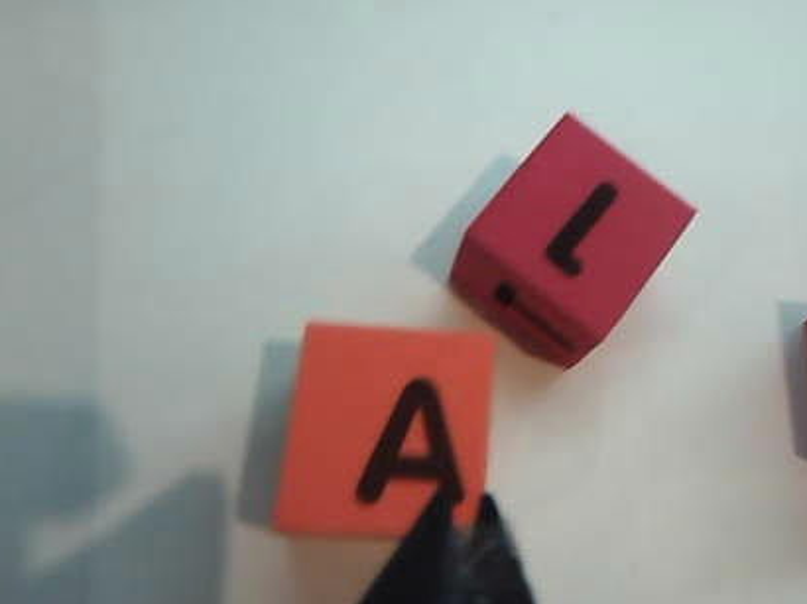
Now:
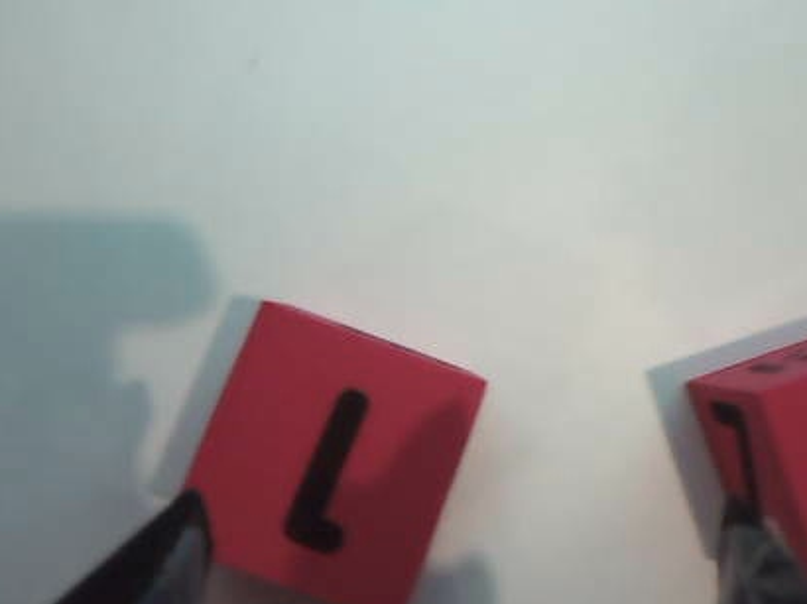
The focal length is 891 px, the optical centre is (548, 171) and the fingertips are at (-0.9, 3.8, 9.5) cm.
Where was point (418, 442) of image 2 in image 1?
[644, 229]
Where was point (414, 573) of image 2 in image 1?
[619, 314]
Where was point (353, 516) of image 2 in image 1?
[591, 259]
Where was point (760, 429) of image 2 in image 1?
out of view
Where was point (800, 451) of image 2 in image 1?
out of view
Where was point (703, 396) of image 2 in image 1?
out of view
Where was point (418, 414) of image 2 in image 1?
[647, 213]
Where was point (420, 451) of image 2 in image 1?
[644, 235]
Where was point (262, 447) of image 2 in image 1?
[543, 198]
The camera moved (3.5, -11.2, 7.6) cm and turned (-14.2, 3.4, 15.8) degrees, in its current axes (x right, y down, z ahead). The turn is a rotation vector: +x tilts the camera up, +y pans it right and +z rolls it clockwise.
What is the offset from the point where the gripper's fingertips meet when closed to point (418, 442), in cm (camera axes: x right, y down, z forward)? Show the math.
Match in image 1: (644, 229)
Lens distortion: small
With the camera's turn undone = (644, 229) rotated by (14.2, -3.4, -15.8) degrees = (574, -12)
Disparity in y = -12 - 442 = -454 px
Pixels from centre = -12 - 171 = -183 px
Depth = (focal length × move down - pixels from centre × move ahead) / disparity = (891 × (-11.2) - (-183) × 7.6) / (-454) = (-9979.2 - (-1390.8)) / (-454) = -8588.4 / (-454) = 18.9 cm
Right of the camera = (x - centre x) × depth / focal length = (418 - 548) × 18.9 / 891 = -2.8 cm
Down from the camera = (y - centre y) × depth / focal length = (442 - 171) × 18.9 / 891 = 5.7 cm
From the fingertips = (right, down, depth) - fingertips = (-2.8, 5.7, 18.9) - (-0.9, 3.8, 9.5) = (-1.9, 1.9, 9.4) cm
Between the fingers? no
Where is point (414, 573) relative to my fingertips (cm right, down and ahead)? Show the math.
Match in image 1: (619, 314)
Lens distortion: small
With the camera's turn undone = (619, 314) rotated by (14.2, -3.4, -15.8) degrees = (572, 77)
Disparity in y = 77 - 573 = -496 px
Pixels from centre = 77 - 171 = -94 px
Depth = (focal length × move down - pixels from centre × move ahead) / disparity = (891 × (-11.2) - (-94) × 7.6) / (-496) = (-9979.2 - (-714.4)) / (-496) = -9264.8 / (-496) = 18.7 cm
Right of the camera = (x - centre x) × depth / focal length = (414 - 548) × 18.7 / 891 = -2.8 cm
Down from the camera = (y - centre y) × depth / focal length = (573 - 171) × 18.7 / 891 = 8.4 cm
From the fingertips = (right, down, depth) - fingertips = (-2.8, 8.4, 18.7) - (-0.9, 3.8, 9.5) = (-1.9, 4.6, 9.2) cm
Between the fingers? no
